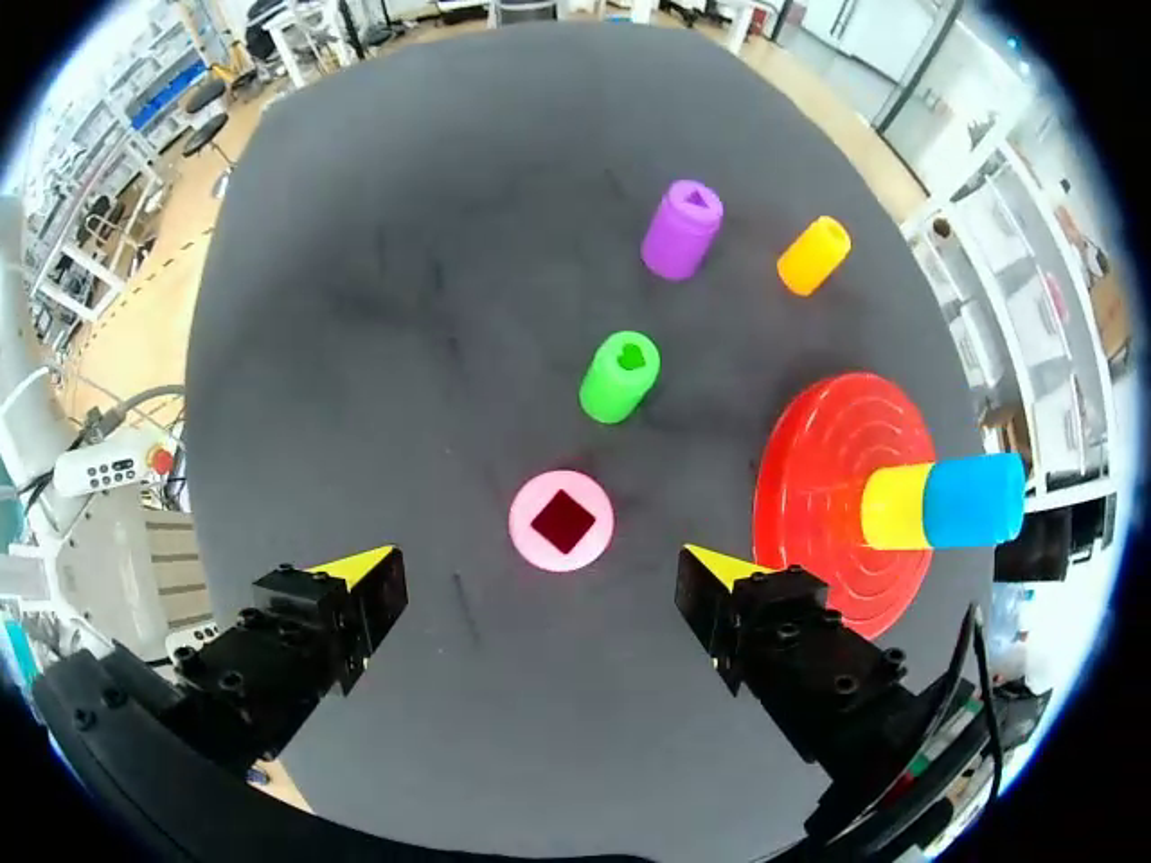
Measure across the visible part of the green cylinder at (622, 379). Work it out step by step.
Real size ≈ 2.3 cm
Edge pixels: (593, 357), (642, 394)
Apparent size = √((642 − 593)² + (394 − 357)²) = 61 px
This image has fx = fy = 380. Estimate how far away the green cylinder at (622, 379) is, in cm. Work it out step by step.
Depth = focal length × real size / apparent size = 380 × 2.3 / 61 = 14.3 cm
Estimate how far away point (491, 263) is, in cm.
20.3
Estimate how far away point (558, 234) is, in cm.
20.8
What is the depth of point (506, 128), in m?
0.232
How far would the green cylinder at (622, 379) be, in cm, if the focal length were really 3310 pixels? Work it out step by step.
Depth = focal length × real size / apparent size = 3310 × 2.3 / 61 = 124.8 cm
